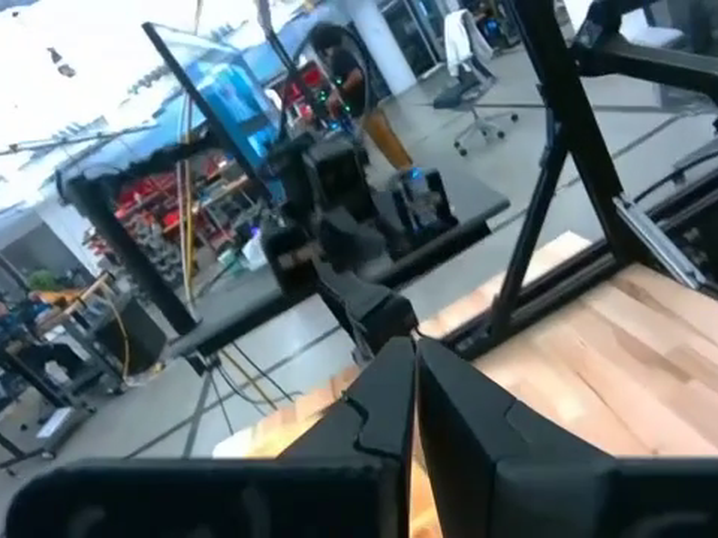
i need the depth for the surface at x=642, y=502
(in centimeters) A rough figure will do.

Roughly 3 cm from the viewpoint.

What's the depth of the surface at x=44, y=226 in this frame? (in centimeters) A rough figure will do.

I'd estimate 445 cm.

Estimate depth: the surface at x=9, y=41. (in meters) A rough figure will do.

Somewhere near 3.17 m.

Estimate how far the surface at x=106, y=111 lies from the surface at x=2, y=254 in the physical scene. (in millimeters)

1633 mm or so.

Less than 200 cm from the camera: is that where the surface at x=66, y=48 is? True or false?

False.

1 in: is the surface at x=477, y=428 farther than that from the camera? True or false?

True.

